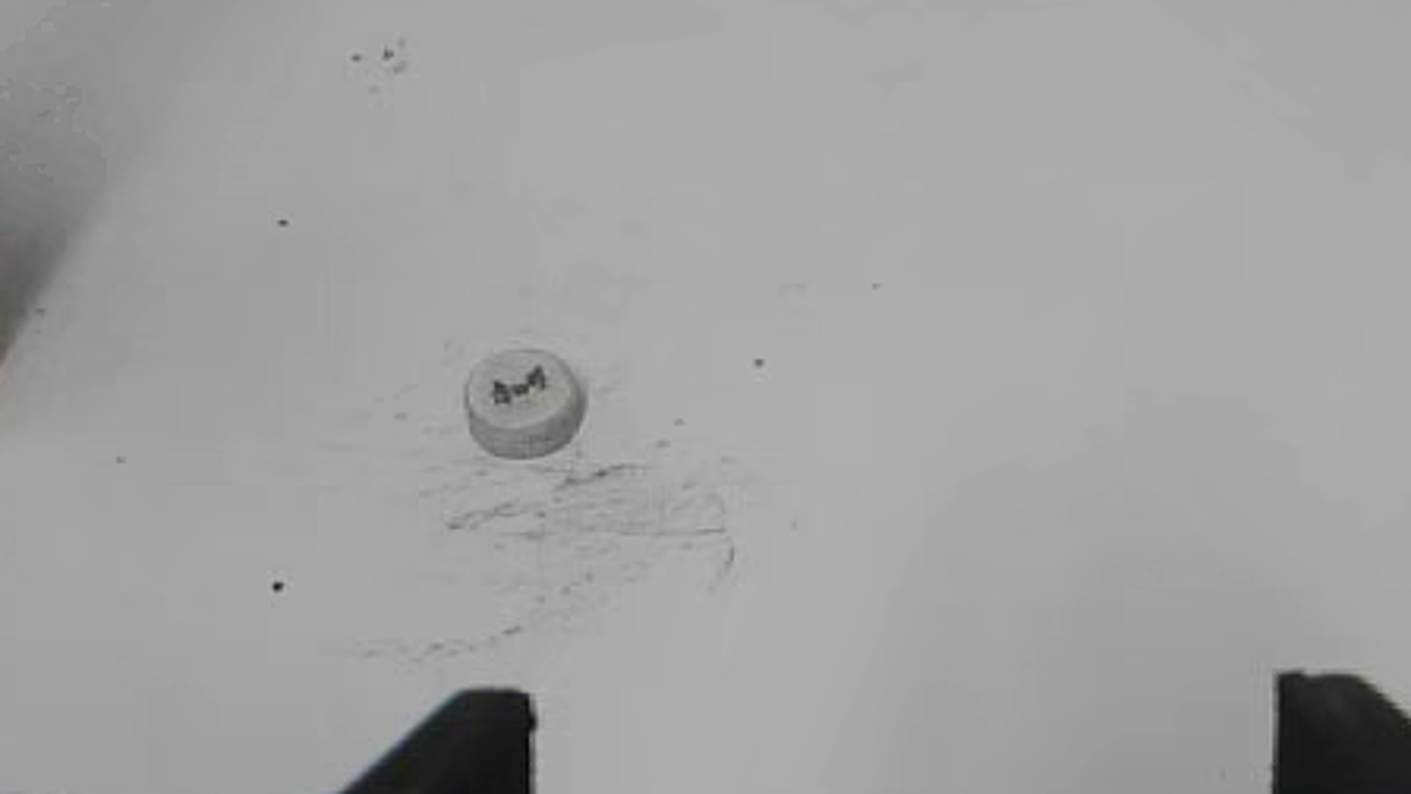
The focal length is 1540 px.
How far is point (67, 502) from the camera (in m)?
0.401
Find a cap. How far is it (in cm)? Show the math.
Pixel: (524, 398)
Edges: (464, 403), (584, 403)
Apparent span = 584 − 464 = 120 px
Actual span ≈ 3.1 cm
Depth = focal length × actual span / apparent span = 1540 × 3.1 / 120 = 39.8 cm
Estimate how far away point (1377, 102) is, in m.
0.533
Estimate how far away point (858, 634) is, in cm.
39.9
